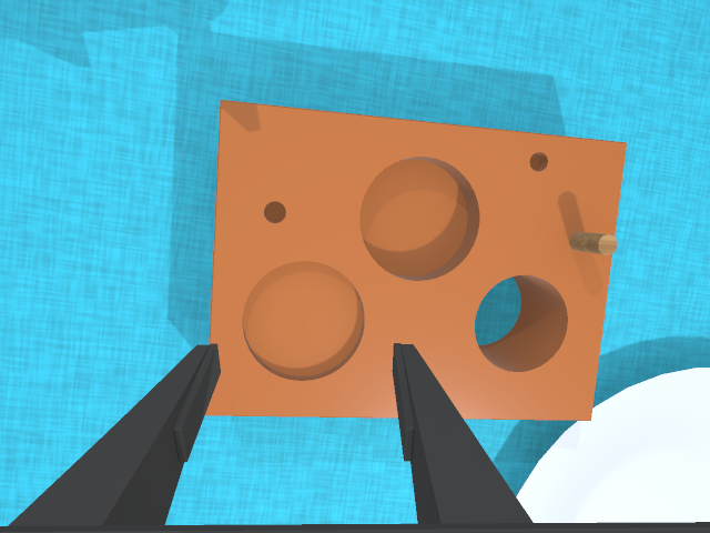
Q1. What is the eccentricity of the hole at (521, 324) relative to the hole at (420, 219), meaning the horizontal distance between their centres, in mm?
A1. 61 millimetres

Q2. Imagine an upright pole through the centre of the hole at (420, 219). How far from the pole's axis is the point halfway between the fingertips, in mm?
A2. 57 millimetres

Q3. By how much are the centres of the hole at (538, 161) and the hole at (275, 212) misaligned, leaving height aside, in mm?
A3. 105 millimetres

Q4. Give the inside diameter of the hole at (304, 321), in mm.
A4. 47 millimetres

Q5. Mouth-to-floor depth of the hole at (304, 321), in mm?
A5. 5 millimetres

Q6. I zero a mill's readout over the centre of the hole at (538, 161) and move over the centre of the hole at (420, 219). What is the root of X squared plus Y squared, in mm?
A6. 53 millimetres

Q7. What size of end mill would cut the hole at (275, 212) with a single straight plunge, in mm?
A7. 8 millimetres

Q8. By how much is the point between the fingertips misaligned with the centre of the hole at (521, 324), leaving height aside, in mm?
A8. 93 millimetres

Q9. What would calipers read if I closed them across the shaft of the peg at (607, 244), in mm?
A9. 8 millimetres

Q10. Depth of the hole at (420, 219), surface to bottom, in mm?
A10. 13 millimetres

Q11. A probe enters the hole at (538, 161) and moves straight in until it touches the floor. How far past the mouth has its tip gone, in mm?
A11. 7 millimetres

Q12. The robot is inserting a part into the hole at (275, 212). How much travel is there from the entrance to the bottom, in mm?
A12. 9 millimetres

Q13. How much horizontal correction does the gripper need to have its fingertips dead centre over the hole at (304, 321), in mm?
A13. 9 millimetres

